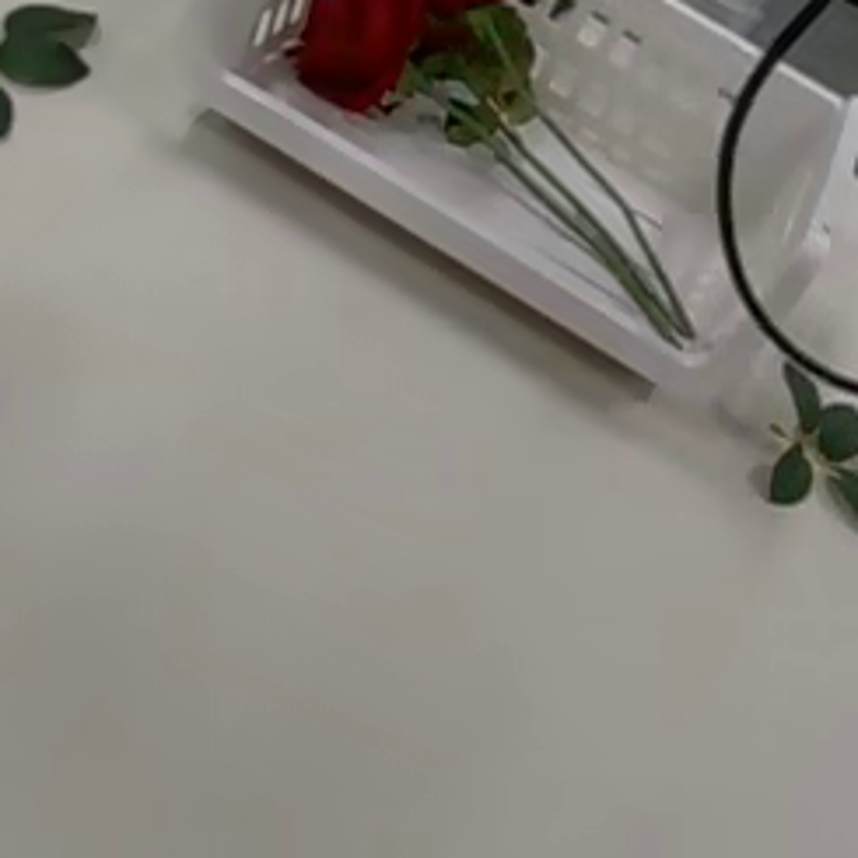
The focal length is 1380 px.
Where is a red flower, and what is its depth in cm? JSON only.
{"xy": [355, 43], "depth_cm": 80.2}
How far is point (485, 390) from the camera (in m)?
0.717
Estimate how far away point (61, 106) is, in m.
0.752
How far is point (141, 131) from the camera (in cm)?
76.5
